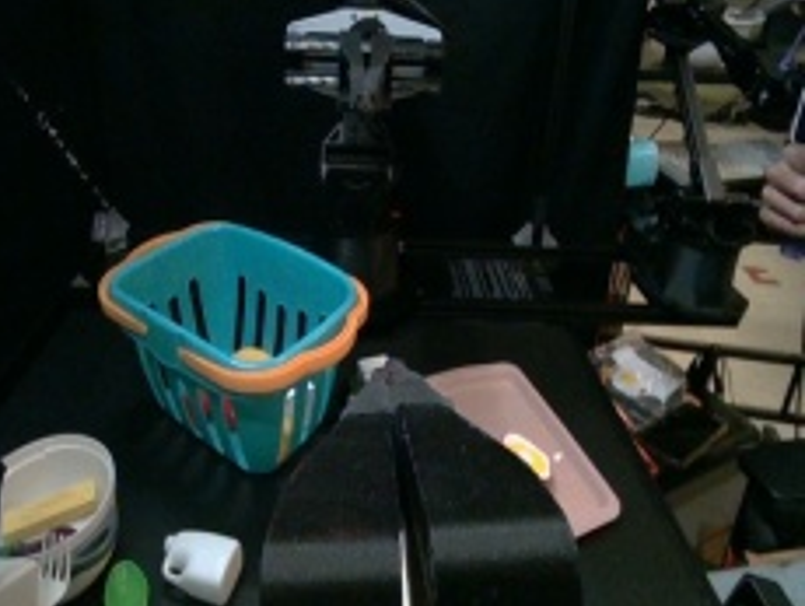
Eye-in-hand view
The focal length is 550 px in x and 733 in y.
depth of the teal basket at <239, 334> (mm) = 710
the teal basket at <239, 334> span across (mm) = 250
